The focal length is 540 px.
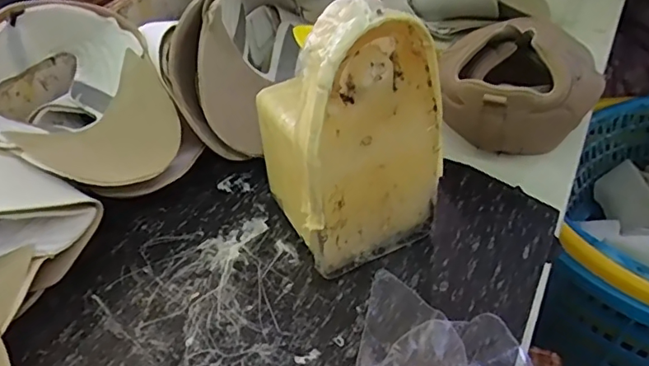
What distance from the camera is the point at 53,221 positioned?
43.7 centimetres

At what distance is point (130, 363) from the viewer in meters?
0.392

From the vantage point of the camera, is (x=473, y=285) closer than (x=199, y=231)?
Yes

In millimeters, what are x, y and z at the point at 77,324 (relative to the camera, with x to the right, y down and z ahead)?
(-191, 110, 418)

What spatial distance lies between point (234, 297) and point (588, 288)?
0.461m

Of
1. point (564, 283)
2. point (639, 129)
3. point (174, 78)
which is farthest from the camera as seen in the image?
point (639, 129)

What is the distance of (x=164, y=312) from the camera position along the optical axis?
16.65 inches

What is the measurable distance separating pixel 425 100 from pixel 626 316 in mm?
451

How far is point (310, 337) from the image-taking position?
404 mm

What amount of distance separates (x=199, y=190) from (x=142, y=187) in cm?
6.1

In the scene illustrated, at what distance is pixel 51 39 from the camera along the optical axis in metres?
0.533

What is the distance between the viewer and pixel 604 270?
65.2 centimetres

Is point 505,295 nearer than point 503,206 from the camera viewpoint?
Yes

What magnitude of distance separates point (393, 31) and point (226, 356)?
0.254 metres

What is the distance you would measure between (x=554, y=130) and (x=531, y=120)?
0.041 meters

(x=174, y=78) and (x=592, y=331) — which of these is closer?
(x=174, y=78)

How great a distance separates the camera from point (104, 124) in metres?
0.496

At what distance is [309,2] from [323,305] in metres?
0.307

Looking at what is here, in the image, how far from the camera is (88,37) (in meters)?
0.541

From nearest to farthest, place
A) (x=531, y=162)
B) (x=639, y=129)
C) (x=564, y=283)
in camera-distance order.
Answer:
(x=531, y=162), (x=564, y=283), (x=639, y=129)

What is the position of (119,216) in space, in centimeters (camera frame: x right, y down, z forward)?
(-18.9, 3.1, 49.9)

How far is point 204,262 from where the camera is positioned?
0.458 metres

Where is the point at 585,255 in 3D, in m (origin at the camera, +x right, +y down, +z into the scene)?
(0.318, 0.088, 0.664)
